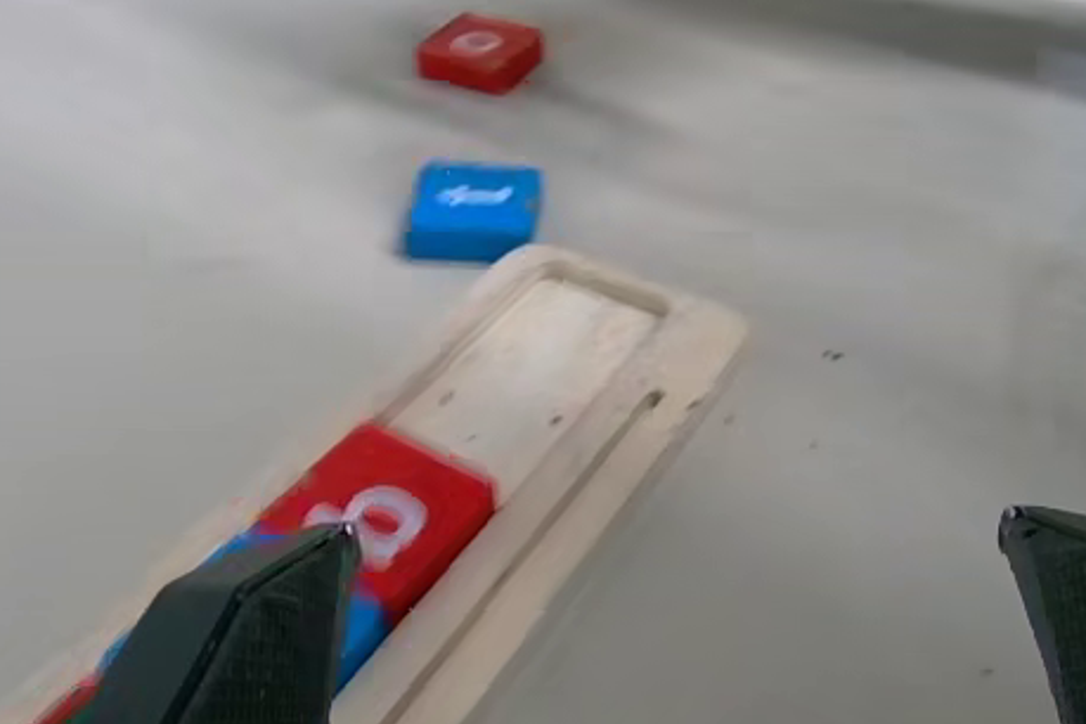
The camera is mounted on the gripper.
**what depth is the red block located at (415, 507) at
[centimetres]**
Approx. 15.7 centimetres

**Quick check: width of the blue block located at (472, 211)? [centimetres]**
Approx. 3.0 centimetres

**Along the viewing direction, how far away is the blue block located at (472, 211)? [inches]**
Approx. 8.6 inches

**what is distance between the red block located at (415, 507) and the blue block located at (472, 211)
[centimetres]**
Approx. 9.2 centimetres

